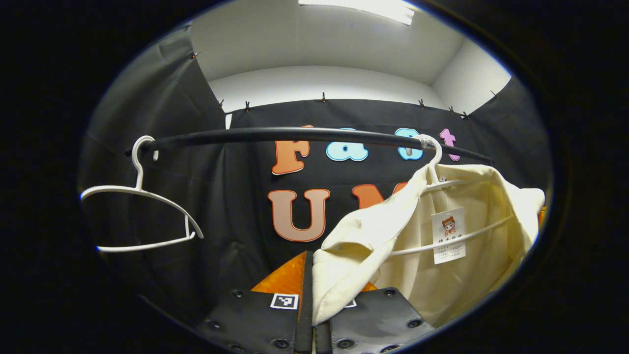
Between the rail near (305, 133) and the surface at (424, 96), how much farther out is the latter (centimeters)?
The gap is 134.0 centimeters.

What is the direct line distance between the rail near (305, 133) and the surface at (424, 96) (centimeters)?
242.3 centimeters or so.

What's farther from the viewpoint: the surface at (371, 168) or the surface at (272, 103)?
Looks like the surface at (272, 103).

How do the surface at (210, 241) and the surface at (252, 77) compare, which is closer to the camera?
The surface at (210, 241), it seems.

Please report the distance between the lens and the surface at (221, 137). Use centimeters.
Around 15.0 centimeters.

